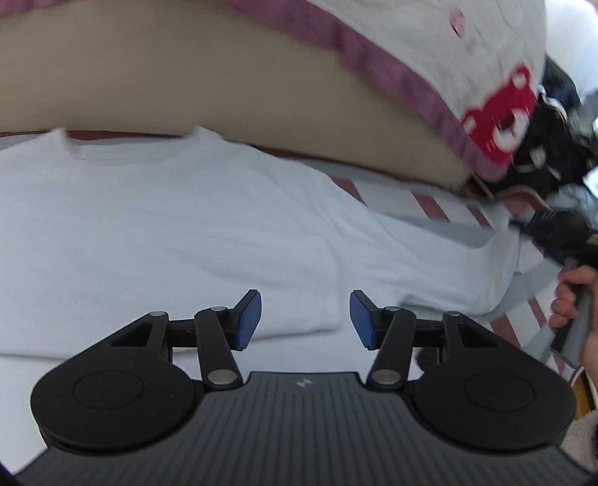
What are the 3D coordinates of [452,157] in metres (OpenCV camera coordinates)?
(0.282, -0.146, 0.464)

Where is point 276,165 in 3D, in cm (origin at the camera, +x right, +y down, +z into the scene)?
(-3.5, -8.7, 34.6)

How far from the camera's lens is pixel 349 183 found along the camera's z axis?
0.392 metres

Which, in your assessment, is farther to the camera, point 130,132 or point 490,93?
point 490,93

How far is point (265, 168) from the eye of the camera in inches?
13.15

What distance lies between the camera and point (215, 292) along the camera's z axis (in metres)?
0.202

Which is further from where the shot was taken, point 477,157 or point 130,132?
point 477,157

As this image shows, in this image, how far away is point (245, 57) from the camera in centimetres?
24.9

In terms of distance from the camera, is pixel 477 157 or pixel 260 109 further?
pixel 477 157

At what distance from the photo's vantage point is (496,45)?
30.3cm

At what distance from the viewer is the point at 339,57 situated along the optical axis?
27.5 centimetres

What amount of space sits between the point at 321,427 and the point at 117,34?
33.2 centimetres

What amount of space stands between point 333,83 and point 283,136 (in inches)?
3.66

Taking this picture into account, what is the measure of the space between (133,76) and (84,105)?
0.238 ft

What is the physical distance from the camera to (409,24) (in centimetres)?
24.7

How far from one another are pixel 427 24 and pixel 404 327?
0.362 metres

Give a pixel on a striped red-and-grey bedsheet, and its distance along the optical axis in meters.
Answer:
(441, 203), 0.494 meters

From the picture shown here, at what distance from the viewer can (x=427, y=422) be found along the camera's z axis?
0.146 ft

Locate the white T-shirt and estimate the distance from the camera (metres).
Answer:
[179,232], 0.228 metres

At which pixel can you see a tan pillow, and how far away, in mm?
[194,78], 249 mm
